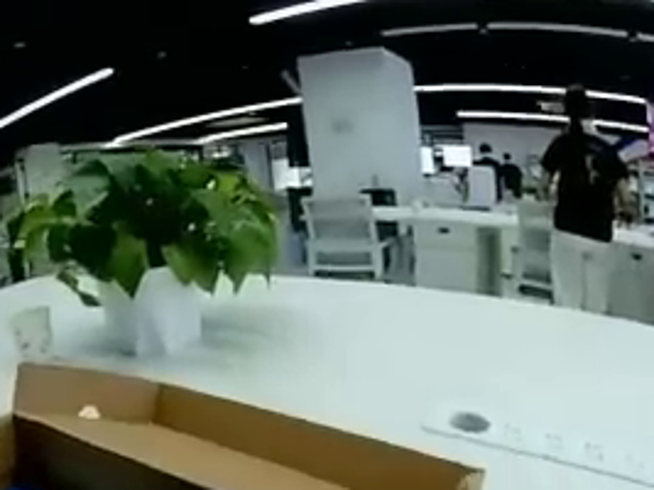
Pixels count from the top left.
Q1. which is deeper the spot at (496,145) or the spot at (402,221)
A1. the spot at (496,145)

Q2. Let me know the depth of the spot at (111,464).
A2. 24.9 cm

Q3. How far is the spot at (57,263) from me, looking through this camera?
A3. 62.5 cm

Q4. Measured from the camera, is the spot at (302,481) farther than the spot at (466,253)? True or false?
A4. false

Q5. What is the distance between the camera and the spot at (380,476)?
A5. 32.9 cm

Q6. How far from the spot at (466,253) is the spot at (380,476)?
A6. 291.3 cm

